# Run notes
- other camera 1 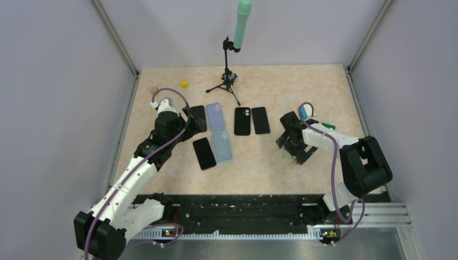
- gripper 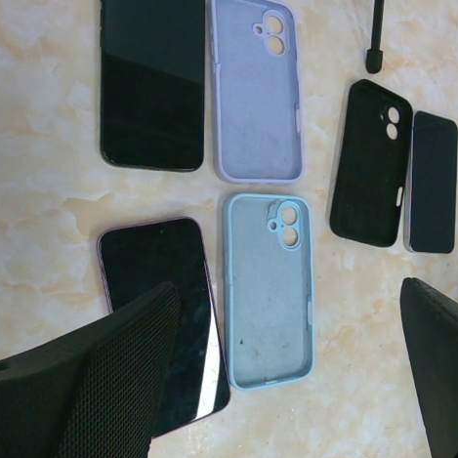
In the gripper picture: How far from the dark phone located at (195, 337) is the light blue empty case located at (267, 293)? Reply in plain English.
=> Estimated: 68 millimeters.
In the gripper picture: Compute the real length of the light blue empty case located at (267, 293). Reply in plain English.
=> Estimated 154 millimeters.
